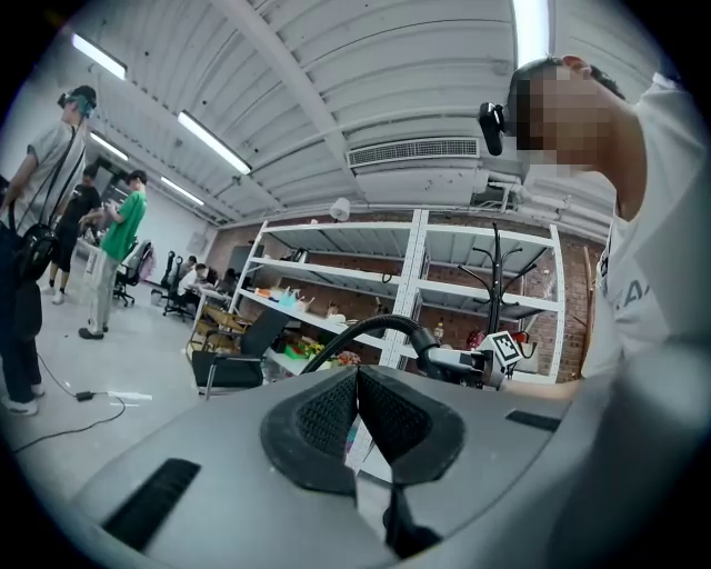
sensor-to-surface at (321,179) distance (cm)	234
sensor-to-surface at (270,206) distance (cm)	313
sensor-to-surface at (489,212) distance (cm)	148
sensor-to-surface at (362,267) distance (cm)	200
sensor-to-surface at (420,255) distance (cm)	109
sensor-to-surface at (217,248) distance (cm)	437
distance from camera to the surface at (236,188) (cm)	293
